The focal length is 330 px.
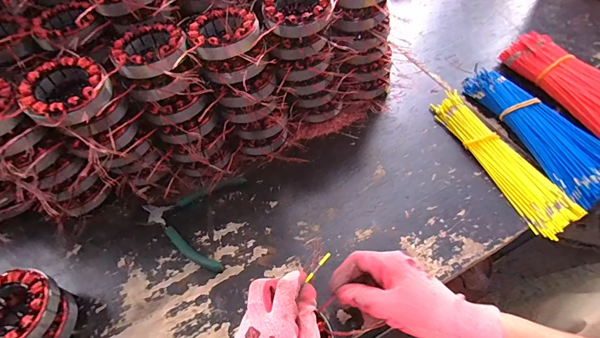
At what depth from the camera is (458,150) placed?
0.483m

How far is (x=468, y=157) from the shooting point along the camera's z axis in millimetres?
474

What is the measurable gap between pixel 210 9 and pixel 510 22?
0.585 m

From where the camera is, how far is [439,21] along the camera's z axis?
664mm

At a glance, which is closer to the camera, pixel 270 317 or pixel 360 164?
pixel 270 317

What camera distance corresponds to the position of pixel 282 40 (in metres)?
0.419

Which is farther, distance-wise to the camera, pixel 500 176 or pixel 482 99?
pixel 482 99

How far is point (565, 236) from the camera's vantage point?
3.070 ft

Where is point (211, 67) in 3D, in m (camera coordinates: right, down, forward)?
(-0.109, -0.124, 0.403)

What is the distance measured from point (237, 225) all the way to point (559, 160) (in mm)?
441

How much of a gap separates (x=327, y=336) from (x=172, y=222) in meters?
0.254

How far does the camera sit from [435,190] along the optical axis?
1.465 feet

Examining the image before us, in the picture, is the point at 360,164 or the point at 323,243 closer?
the point at 323,243

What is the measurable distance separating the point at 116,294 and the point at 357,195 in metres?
0.331

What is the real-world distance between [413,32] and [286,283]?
0.556 m

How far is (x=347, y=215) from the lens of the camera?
1.440ft

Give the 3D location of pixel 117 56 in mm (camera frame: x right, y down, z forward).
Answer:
(-205, -126, 370)

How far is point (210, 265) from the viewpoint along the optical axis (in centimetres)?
40.8

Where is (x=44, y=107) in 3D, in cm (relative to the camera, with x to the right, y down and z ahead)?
(-25.9, -6.2, 33.3)

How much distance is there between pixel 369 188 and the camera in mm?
463

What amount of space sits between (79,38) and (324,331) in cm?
44.6

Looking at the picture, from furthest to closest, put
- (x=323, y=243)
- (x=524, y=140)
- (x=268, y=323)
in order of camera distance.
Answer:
1. (x=524, y=140)
2. (x=323, y=243)
3. (x=268, y=323)

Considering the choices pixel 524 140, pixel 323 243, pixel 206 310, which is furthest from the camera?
pixel 524 140
